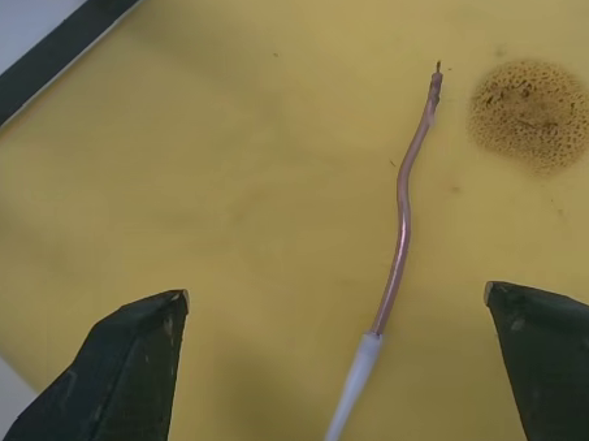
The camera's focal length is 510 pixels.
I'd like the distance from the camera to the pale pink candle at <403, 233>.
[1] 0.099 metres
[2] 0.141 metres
[2] 0.141 metres
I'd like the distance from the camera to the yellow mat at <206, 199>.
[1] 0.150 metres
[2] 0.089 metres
[1] 0.150 metres
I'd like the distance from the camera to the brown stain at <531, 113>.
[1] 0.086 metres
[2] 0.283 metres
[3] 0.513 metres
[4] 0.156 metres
[4] 0.156 metres
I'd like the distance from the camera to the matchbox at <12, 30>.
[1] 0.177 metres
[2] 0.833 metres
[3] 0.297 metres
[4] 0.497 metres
[1] 0.177 metres
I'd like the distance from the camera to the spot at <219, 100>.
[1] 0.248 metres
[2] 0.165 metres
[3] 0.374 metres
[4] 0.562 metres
[2] 0.165 metres
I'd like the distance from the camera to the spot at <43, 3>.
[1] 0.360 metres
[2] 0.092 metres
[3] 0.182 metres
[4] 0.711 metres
[3] 0.182 metres
